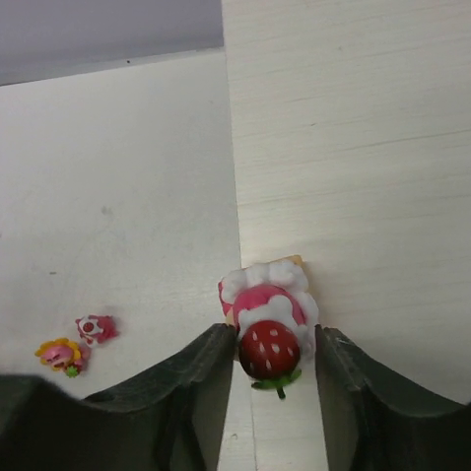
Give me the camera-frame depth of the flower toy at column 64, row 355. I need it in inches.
approx. 22.2in
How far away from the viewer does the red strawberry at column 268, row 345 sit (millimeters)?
approx. 129mm
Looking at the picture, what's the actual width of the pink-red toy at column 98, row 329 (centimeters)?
approx. 5.5cm
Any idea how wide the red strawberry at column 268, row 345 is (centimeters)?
approx. 2.1cm
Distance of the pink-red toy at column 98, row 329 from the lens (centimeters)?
approx. 57.9cm
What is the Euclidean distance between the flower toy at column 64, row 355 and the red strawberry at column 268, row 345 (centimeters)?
approx. 54.7cm
